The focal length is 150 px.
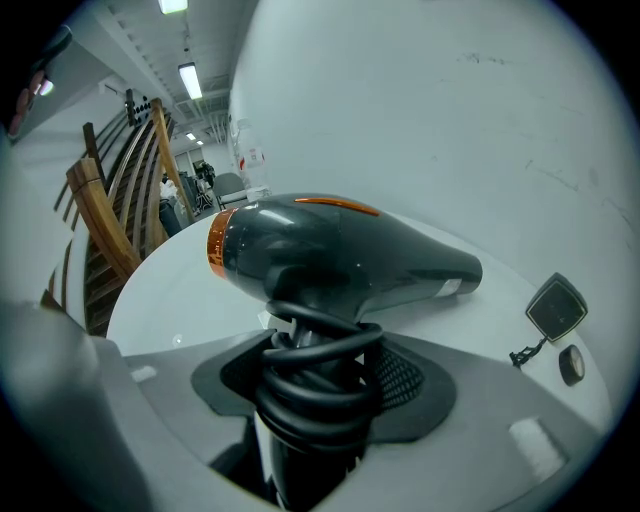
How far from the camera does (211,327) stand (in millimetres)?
125

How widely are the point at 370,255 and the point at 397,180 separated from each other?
1.044ft

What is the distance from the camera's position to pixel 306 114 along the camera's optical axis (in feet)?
1.50

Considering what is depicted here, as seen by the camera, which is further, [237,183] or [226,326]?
[237,183]

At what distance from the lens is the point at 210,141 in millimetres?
3129

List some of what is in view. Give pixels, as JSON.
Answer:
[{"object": "table", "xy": [169, 291]}]

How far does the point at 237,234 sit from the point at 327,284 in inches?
2.27

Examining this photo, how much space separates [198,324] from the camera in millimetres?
126

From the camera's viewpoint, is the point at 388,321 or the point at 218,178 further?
the point at 218,178

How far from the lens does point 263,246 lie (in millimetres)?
77

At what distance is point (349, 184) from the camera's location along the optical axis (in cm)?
44.4

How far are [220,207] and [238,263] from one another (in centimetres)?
232.4

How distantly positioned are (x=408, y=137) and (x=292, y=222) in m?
0.33

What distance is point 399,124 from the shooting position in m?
0.23

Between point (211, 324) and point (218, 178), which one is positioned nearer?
point (211, 324)

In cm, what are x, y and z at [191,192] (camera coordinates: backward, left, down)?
(-266.4, 288.3, -140.0)

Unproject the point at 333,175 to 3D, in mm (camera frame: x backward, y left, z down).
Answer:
(-490, -49, -276)

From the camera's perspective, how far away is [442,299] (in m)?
0.13
